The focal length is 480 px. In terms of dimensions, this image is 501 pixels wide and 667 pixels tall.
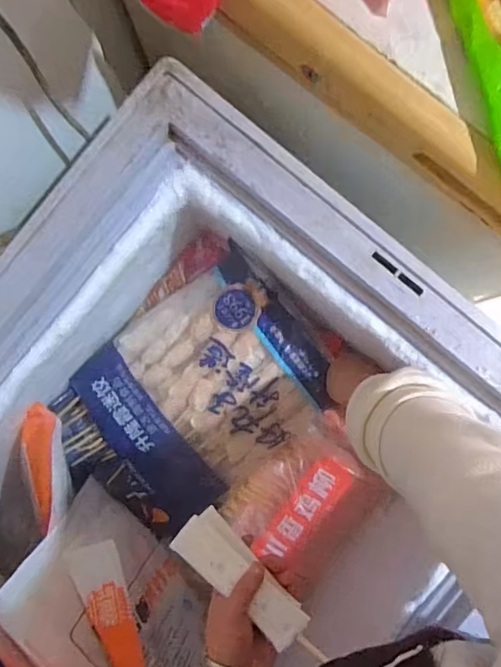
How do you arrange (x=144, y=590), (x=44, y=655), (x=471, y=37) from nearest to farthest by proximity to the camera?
(x=471, y=37) → (x=44, y=655) → (x=144, y=590)

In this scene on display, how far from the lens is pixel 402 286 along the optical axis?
1.498 ft

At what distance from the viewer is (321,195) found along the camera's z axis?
46.3 cm

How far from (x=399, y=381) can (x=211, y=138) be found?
11.26 inches

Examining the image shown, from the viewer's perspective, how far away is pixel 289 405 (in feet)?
2.029

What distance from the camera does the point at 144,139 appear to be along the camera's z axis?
1.567 ft

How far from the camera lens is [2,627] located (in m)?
0.424

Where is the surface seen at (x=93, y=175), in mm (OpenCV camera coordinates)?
(-147, -146, 478)

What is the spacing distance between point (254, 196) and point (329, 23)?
14.7 centimetres

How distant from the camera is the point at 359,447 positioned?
443mm

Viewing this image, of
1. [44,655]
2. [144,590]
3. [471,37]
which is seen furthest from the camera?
[144,590]

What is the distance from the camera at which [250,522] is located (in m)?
0.649

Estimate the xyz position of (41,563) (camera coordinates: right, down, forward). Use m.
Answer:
(-0.215, 0.239, 0.480)

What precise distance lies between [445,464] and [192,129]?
37.1 centimetres

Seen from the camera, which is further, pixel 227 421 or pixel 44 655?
pixel 227 421

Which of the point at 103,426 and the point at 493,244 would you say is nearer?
the point at 493,244

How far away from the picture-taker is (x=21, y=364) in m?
0.497

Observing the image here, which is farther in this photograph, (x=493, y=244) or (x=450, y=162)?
(x=493, y=244)

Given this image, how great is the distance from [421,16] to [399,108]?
69 mm

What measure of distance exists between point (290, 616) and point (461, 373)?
28.2 centimetres

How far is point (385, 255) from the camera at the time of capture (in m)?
0.458

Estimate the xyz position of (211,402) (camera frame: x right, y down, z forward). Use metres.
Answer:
(-0.048, 0.090, 0.603)

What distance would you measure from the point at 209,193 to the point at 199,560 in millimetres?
360
